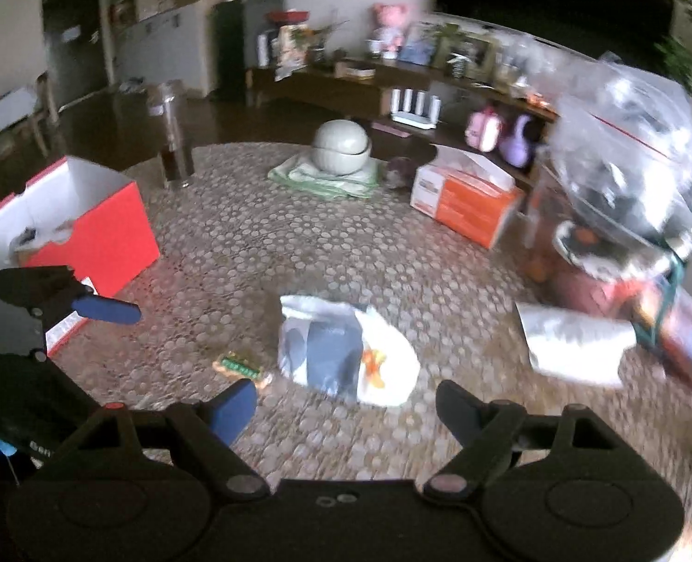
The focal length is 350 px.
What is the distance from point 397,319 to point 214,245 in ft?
0.785

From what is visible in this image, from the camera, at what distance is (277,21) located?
6.323 feet

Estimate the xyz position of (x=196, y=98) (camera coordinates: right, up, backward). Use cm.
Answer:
(-138.9, 173.8, -271.3)

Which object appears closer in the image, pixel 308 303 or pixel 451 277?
pixel 308 303

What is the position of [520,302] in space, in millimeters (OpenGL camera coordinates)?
(202, -23, -366)

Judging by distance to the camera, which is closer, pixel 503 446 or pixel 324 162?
pixel 503 446

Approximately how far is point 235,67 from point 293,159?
7.577ft

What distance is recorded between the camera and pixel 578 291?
1.084 feet

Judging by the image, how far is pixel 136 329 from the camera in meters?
0.310

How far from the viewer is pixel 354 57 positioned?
1.734 metres

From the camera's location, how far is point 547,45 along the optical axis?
1.154 metres

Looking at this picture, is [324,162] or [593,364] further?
[324,162]

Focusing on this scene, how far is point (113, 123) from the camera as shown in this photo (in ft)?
8.161

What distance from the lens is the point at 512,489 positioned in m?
0.048

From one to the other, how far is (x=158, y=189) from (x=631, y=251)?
67.2 centimetres

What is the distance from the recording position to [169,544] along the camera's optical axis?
0.035 meters

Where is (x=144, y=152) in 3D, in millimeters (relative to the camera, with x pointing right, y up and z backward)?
(-1320, 868, -1901)

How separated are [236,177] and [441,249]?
0.347m

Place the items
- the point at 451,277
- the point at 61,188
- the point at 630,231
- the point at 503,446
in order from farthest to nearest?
1. the point at 61,188
2. the point at 451,277
3. the point at 630,231
4. the point at 503,446

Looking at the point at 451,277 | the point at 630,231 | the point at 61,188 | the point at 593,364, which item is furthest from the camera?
the point at 61,188

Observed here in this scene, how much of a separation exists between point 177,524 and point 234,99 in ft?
9.780

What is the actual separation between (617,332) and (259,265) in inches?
15.89

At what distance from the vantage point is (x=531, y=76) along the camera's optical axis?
3.862ft
